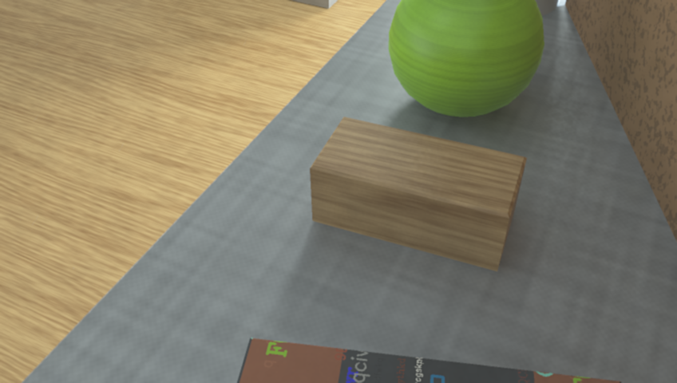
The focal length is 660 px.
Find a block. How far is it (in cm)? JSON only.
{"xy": [417, 191], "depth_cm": 20.5}
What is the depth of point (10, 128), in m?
1.50
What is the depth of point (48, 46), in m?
1.77
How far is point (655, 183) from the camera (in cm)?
24.0
